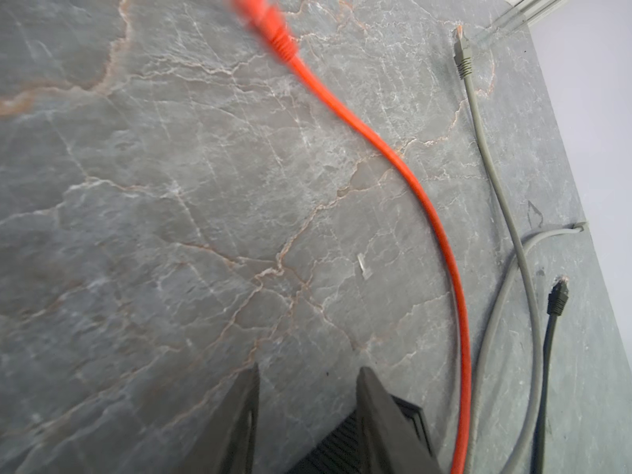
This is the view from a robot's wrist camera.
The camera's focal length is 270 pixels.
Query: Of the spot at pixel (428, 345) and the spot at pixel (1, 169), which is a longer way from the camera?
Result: The spot at pixel (428, 345)
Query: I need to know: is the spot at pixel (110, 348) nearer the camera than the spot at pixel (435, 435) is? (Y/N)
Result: Y
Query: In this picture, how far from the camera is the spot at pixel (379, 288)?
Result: Approximately 15.9 centimetres
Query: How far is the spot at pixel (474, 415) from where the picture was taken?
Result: Approximately 19.0 centimetres
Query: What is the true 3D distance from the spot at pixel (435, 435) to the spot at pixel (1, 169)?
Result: Approximately 23.0 centimetres
